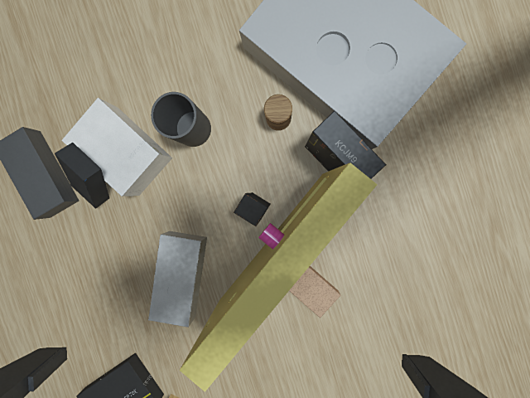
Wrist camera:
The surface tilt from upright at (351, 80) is 90°.
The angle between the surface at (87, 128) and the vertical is 90°.
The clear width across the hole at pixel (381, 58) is 34 mm.
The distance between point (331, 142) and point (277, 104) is 91 mm.
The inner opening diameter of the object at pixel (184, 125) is 43 mm.
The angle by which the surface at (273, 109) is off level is 0°.
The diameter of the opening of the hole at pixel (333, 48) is 36 mm.
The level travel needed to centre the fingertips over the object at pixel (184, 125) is 161 mm.
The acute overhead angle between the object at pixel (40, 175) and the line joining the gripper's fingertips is 60°.
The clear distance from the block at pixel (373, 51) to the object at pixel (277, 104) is 22 mm.
